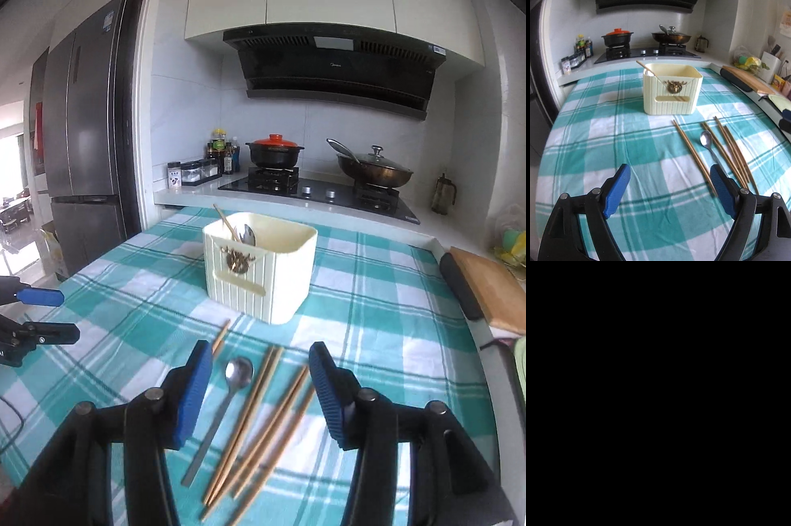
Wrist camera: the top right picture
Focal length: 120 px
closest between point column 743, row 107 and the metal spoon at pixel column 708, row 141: The metal spoon at pixel column 708, row 141.
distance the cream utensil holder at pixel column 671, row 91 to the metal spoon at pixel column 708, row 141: 159 millimeters.
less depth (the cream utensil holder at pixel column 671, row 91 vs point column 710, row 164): Point column 710, row 164.
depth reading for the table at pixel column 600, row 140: 296 millimeters.
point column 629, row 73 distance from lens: 606 millimeters.
